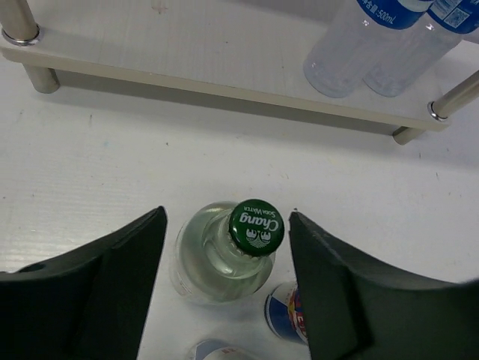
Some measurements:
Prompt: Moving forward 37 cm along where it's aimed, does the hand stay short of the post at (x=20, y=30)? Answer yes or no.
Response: No.

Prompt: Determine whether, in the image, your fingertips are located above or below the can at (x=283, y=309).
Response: The fingertips appear above the can at (x=283, y=309) in the image.

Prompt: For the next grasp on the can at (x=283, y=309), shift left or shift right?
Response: Easy: right.

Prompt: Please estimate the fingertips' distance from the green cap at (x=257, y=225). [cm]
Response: Roughly 2.1 cm.

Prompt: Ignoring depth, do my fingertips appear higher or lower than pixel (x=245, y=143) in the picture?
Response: In the picture, the fingertips appear lower than pixel (x=245, y=143).

